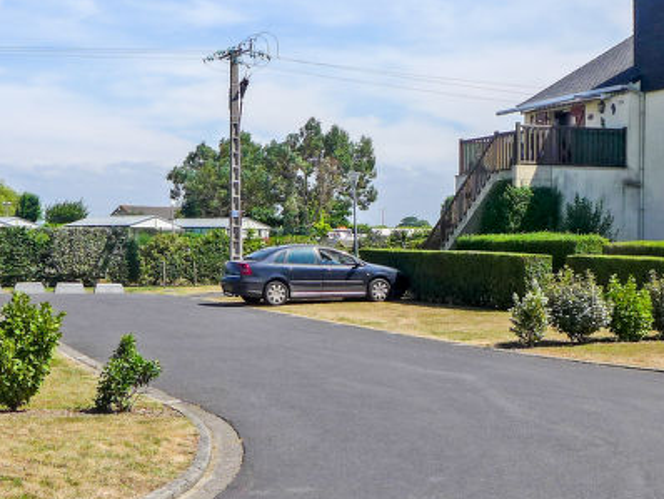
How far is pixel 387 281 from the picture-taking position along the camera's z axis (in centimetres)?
2734

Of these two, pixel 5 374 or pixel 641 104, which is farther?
pixel 641 104

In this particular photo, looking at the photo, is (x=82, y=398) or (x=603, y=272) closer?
(x=82, y=398)

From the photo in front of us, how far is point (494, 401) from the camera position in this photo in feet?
38.7

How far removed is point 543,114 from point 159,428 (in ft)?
101

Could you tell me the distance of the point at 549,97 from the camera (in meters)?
37.7

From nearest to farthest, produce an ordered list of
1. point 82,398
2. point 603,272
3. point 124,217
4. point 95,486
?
1. point 95,486
2. point 82,398
3. point 603,272
4. point 124,217

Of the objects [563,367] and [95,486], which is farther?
[563,367]

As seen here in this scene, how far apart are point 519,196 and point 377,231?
116 feet

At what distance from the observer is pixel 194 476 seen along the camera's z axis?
25.8 ft

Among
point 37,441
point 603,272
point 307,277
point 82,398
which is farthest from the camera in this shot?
point 307,277

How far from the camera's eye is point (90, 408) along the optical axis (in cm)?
1064

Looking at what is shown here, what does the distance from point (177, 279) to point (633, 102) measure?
1737 cm

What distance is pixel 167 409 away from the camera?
35.3 ft

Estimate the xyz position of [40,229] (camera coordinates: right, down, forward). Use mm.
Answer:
(-11229, -772, 38255)

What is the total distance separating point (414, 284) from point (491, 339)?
29.6 ft

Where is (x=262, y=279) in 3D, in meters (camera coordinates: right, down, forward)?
(-1.81, 0.78, 26.30)

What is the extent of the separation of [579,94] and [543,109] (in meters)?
2.67

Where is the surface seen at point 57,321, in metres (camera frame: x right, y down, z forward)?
(-2.86, 0.75, 10.35)

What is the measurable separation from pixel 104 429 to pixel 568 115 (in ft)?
98.3

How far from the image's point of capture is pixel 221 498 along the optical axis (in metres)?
7.37

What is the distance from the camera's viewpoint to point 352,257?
27.6m

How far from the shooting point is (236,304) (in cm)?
2723
